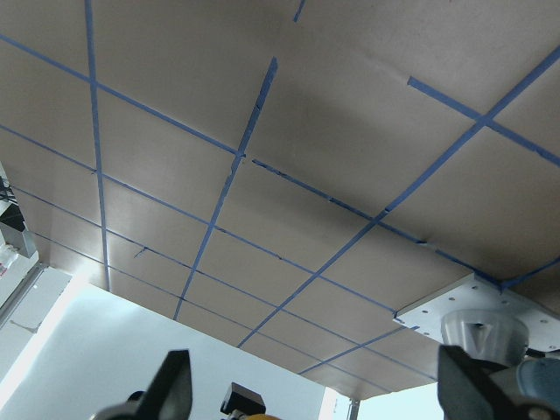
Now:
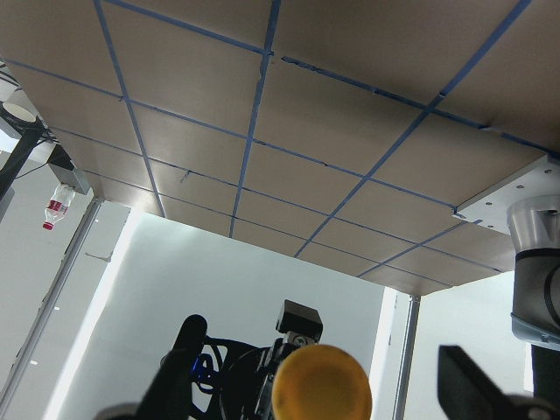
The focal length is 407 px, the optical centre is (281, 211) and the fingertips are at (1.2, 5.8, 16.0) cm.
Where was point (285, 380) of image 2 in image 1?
out of view
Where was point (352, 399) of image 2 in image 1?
out of view
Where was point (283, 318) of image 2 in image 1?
[230, 398]
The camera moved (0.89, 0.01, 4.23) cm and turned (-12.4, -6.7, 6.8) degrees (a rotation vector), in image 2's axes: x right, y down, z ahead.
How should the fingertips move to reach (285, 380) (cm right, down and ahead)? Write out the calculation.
Same point in image 1: out of view, so can't triangulate
Depth: about 15.2 cm
Right of the camera = (x - centre x) * depth / focal length = (285 - 281) * 15.2 / 407 = 0.1 cm
Down from the camera = (y - centre y) * depth / focal length = (380 - 211) * 15.2 / 407 = 6.3 cm
From the fingertips = (right, down, depth) - fingertips = (0.1, 6.3, 15.2) - (1.2, 5.8, 16.0) = (-1.1, 0.5, -0.8) cm
If I closed now, would that point be between the fingertips? yes
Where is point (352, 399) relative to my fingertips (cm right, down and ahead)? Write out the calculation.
Same point in image 1: out of view, so can't triangulate
Depth: about 15.1 cm
Right of the camera = (x - centre x) * depth / focal length = (352 - 281) * 15.1 / 407 = 2.6 cm
Down from the camera = (y - centre y) * depth / focal length = (399 - 211) * 15.1 / 407 = 7.0 cm
From the fingertips = (right, down, depth) - fingertips = (2.6, 7.0, 15.1) - (1.2, 5.8, 16.0) = (1.4, 1.2, -0.9) cm
If I closed now, would that point be between the fingertips? maybe
